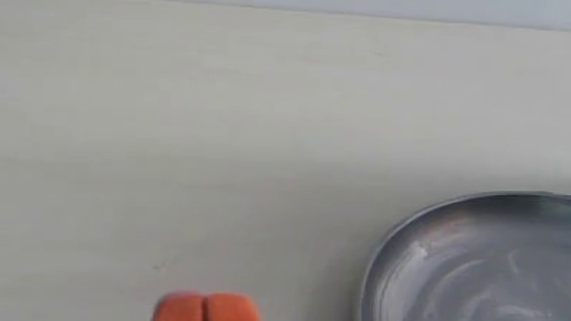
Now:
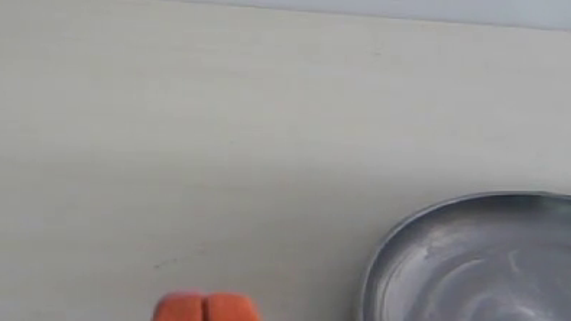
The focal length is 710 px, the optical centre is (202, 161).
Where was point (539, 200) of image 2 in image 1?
[539, 200]
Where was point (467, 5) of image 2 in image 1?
[467, 5]
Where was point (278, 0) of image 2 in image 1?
[277, 0]
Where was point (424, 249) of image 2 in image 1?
[423, 249]
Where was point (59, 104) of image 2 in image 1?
[58, 104]
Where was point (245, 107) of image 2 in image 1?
[244, 107]
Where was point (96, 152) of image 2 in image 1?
[94, 152]
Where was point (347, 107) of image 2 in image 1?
[346, 107]
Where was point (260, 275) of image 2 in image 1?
[259, 275]
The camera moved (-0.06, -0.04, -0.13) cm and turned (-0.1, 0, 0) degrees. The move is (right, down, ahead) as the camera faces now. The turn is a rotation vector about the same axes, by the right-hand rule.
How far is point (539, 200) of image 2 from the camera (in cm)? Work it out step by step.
Match in image 1: (539, 200)
Lens distortion: small
Corrected for the turn = (539, 200) rotated by (0.1, 0, 0) degrees = (539, 199)
Parallax in y = 199 − 200 = -1 px, too small to triangulate
Estimated depth ≈ 41.4 cm
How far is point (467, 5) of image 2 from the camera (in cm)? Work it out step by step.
Match in image 1: (467, 5)
Lens distortion: small
Corrected for the turn = (467, 5) rotated by (0.1, 0, 0) degrees = (467, 4)
Parallax in y = 4 − 5 = -1 px, too small to triangulate
Estimated depth ≈ 65.3 cm
